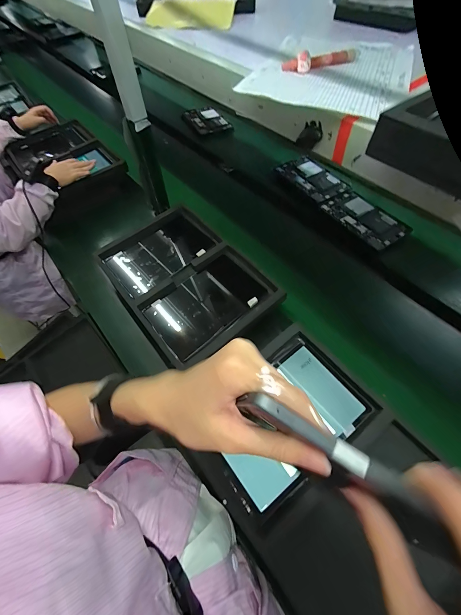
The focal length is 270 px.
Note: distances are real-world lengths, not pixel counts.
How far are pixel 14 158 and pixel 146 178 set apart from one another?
0.70 m

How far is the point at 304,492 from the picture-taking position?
40.7cm

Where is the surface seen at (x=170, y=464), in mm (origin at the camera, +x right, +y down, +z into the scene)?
(-109, 283, 481)

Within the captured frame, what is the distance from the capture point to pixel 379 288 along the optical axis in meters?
0.73

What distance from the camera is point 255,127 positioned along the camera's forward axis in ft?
4.14

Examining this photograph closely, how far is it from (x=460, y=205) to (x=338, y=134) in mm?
159

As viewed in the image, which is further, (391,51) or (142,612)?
(391,51)

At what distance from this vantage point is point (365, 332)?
2.373ft

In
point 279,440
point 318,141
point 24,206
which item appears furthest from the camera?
point 24,206

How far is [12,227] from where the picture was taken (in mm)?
743

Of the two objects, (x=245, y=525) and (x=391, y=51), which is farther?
(x=391, y=51)

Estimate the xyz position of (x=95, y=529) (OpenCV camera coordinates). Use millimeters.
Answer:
(-102, 168, 203)

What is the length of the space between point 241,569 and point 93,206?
1.07 meters

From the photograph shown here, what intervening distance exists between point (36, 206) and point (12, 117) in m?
0.53

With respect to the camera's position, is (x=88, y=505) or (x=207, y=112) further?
(x=207, y=112)

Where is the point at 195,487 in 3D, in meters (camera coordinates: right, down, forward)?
(-0.058, 0.295, 0.437)

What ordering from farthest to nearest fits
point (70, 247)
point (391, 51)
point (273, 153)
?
1. point (273, 153)
2. point (70, 247)
3. point (391, 51)

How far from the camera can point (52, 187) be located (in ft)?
2.75

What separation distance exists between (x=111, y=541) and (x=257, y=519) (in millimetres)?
272

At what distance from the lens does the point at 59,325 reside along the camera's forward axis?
0.92 meters

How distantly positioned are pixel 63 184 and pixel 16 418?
0.85 metres

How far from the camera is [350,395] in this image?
18.55 inches

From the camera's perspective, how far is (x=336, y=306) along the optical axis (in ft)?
2.50
